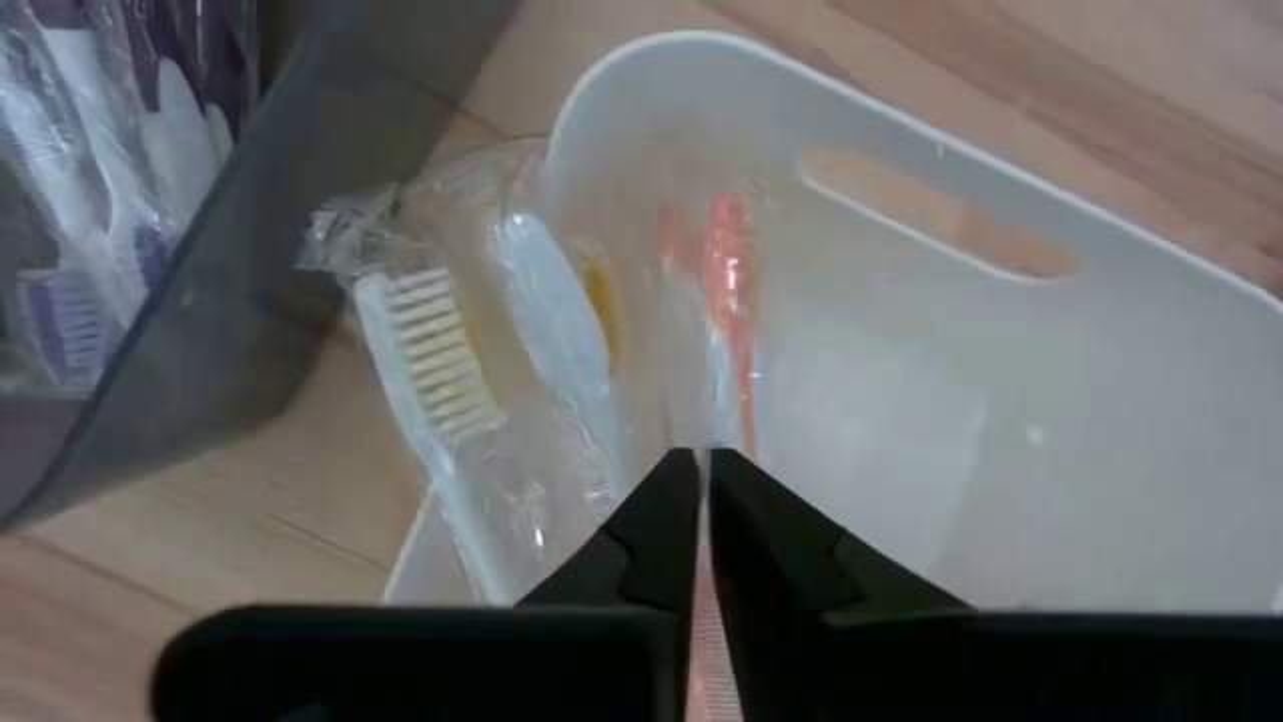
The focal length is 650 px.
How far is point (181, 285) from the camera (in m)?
0.099
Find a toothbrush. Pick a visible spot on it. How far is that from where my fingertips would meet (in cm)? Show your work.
Where the fingertips would meet: at (705, 474), depth ~ 10.9 cm
Toothbrush: at (411, 321), depth ~ 10.4 cm
Ahead = object depth - fingertip depth = 10.4 - 10.9 = -0.5 cm
Right of the fingertips ~ -4.8 cm
Down from the fingertips ~ -2.5 cm
Total distance = sqrt(ahead**2 + right**2 + down**2) = sqrt((-0.5)**2 + (-4.8)**2 + (-2.5)**2) = 5.4 cm
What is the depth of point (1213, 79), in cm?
19.7
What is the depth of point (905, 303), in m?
0.188
